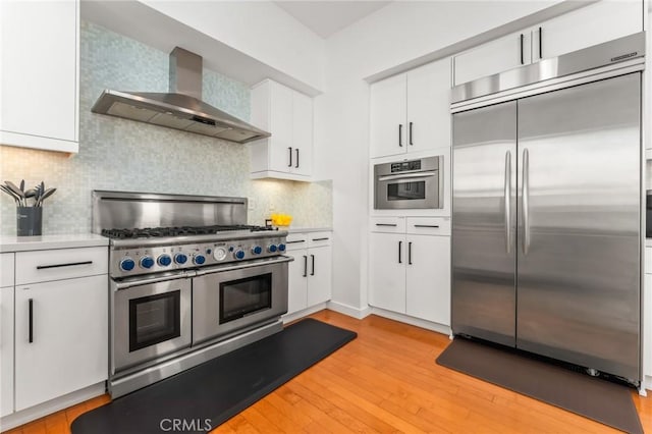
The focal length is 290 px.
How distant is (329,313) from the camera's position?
328 cm

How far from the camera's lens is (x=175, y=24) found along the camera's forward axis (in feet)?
7.22

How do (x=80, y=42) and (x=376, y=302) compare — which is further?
(x=376, y=302)

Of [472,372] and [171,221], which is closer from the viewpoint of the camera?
[472,372]

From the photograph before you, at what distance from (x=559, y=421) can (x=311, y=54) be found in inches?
149

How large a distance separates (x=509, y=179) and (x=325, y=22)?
2584 millimetres

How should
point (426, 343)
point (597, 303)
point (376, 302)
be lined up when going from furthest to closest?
point (376, 302) → point (426, 343) → point (597, 303)

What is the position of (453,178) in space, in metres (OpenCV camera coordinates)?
(1.12, -0.34, 2.52)

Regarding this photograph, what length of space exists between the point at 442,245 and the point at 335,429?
5.79 ft

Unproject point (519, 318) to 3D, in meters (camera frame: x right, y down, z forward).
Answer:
(1.48, 0.78, 2.20)

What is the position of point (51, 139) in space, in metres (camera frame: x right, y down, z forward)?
(-1.69, -0.48, 1.76)

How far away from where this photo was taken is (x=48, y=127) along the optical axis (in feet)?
5.75

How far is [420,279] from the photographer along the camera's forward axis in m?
2.79

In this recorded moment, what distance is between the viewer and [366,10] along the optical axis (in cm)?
303

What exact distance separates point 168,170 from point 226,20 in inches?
55.5

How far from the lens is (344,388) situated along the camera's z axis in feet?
6.05

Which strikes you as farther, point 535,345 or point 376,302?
point 376,302

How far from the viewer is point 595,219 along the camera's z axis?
6.25 ft

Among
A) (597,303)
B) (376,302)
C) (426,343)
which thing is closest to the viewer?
(597,303)

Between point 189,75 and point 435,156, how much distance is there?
7.76 ft

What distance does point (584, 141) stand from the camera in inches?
76.6

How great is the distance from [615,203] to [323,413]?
2243 mm

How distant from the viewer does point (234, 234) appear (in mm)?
2301
